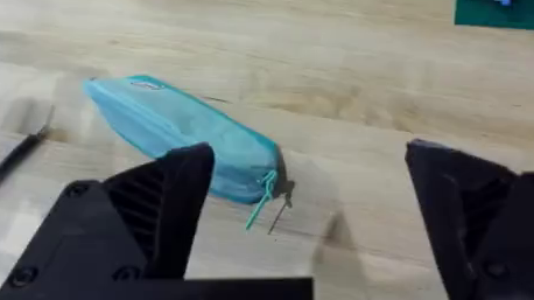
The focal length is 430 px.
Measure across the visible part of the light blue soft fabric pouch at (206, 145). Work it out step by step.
Physical size ≈ 21.4 cm
Endpoints: (112, 78), (272, 193)
Size in the image = √((272 - 112)² + (193 - 78)²) = 197 px
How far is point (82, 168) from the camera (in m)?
0.513
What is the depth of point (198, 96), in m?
0.524
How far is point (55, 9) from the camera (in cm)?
60.7
